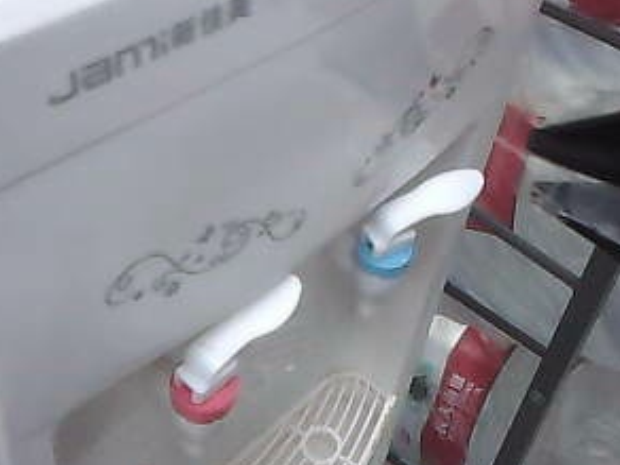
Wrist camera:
the surface at (240, 251) z-depth: 32.0 cm
point-to-point distance the surface at (584, 289)–the surface at (534, 240): 7.6 cm
the surface at (534, 240) depth estimate: 75.8 cm
depth margin the surface at (128, 453) over the surface at (18, 213): 21.7 cm
